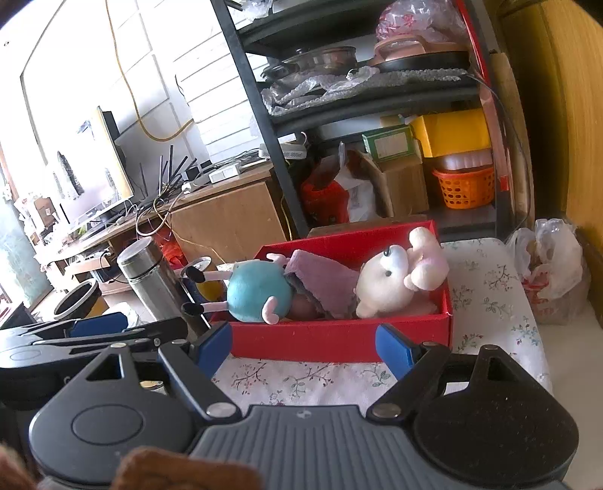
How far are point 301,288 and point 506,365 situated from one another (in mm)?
255

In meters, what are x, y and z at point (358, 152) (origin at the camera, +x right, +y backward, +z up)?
(0.159, -0.772, 0.321)

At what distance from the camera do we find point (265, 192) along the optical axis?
0.74 m

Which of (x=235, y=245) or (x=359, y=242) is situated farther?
(x=235, y=245)

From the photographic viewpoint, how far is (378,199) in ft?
2.70

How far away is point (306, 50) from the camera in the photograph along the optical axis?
59.4 cm

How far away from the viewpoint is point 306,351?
0.31m

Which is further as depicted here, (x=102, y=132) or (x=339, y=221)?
(x=102, y=132)

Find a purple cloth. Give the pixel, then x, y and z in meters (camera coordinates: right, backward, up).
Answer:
(324, 283), at (0.025, -0.332, -0.025)

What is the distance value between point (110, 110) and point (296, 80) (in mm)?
1143

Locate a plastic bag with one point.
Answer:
(547, 271)

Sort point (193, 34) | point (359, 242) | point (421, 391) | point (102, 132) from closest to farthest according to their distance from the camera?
point (421, 391)
point (359, 242)
point (193, 34)
point (102, 132)

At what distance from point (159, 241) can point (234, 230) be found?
35.5cm

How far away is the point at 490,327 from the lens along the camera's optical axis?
264mm

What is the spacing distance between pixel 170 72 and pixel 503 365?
4.552 feet

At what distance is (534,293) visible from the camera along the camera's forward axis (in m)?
0.45

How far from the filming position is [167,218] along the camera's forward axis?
2.846ft

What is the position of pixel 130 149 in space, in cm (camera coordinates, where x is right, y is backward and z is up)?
(-86.0, -112.3, 56.0)

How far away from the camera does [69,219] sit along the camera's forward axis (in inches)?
53.30
